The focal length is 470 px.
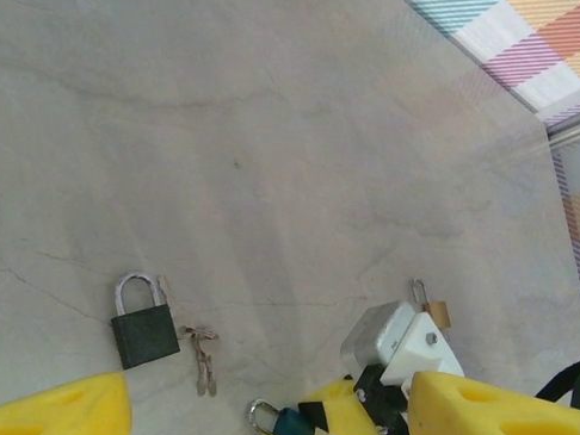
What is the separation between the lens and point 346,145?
43.9 centimetres

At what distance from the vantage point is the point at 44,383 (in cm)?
21.8

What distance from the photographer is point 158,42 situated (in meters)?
0.33

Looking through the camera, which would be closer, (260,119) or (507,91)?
(260,119)

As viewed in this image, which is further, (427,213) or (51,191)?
(427,213)

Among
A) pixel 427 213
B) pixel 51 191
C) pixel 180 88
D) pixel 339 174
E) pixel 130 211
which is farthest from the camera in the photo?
pixel 427 213

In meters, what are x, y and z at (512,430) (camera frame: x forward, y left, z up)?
(0.071, -0.033, -0.032)

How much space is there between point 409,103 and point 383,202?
159mm

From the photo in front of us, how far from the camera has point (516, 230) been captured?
0.62 m

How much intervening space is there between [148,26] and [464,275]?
38.8 centimetres

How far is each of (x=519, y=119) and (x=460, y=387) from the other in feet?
2.57

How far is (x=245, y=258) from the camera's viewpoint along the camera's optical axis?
0.32 meters

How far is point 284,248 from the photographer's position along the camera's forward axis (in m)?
0.35

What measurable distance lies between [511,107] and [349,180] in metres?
0.47

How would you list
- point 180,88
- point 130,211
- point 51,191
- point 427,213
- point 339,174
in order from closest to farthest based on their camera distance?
point 51,191, point 130,211, point 180,88, point 339,174, point 427,213

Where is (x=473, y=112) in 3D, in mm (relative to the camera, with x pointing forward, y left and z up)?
(655, -251, 144)

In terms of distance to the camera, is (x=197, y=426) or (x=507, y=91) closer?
(x=197, y=426)

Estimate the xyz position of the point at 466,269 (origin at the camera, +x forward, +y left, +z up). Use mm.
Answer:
(507, -187, -56)

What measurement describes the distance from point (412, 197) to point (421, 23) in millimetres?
290

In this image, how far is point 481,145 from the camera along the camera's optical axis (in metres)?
0.64

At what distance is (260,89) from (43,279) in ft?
0.75

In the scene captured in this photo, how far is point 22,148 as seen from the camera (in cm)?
24.5

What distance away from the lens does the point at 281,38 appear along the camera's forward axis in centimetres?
42.5
